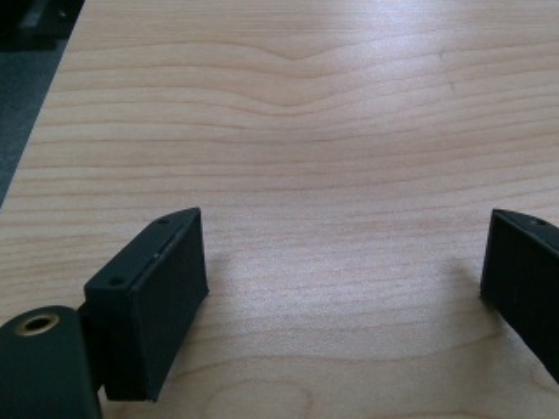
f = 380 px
### If you measured from the camera, would the point at (428, 219) or the point at (131, 109) be closer?
The point at (428, 219) is nearer the lens.

### If you measured from the camera, would the point at (278, 192) or the point at (483, 344) be closer?
The point at (483, 344) is nearer the lens.

### If you measured from the camera, would the point at (186, 360) or the point at (421, 79) be closer?
The point at (186, 360) is nearer the lens.

